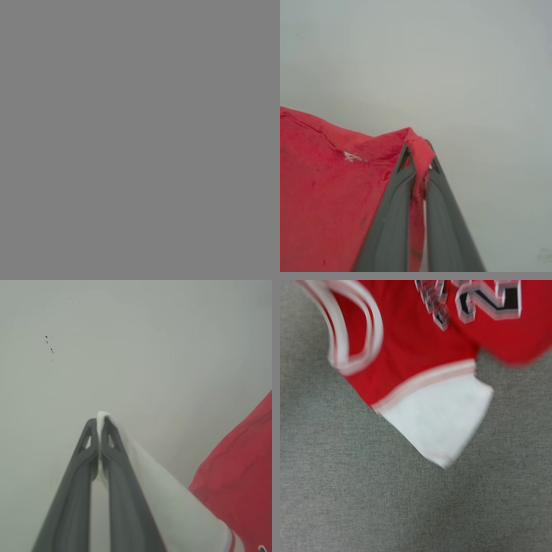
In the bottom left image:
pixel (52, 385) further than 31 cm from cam Yes.
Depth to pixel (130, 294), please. 43.2 cm.
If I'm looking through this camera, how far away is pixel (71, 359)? 40.7 cm.
